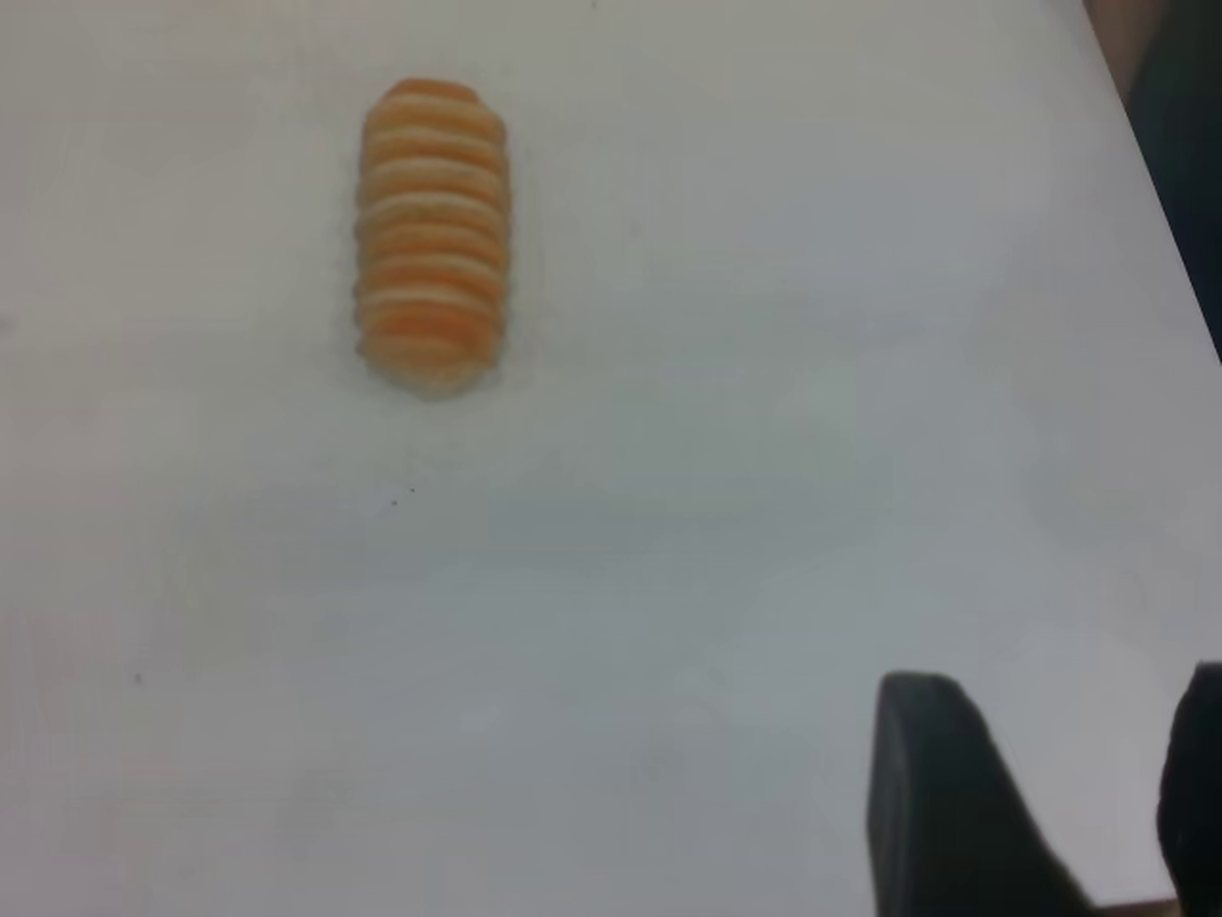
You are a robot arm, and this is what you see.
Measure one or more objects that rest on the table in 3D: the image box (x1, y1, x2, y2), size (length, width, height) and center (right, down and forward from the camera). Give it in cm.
orange ridged bread roll: [355, 80, 510, 394]; [13.5, 6.0, 4.4]; [-7.3, -9.1, 48.7] cm

